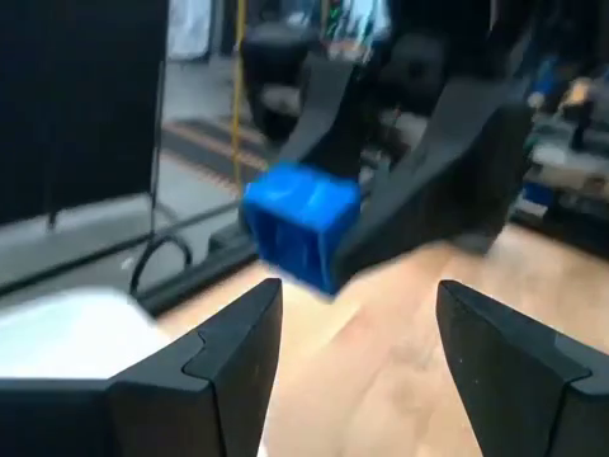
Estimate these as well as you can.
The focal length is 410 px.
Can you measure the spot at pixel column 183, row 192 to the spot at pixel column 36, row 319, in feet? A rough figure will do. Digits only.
8
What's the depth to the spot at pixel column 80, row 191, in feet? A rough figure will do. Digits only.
6
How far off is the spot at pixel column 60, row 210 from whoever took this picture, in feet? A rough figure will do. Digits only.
6
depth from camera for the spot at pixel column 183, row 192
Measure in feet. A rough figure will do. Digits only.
8
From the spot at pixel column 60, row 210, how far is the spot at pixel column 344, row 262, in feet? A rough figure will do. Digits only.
7
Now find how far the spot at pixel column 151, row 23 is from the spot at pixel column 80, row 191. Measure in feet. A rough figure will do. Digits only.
3
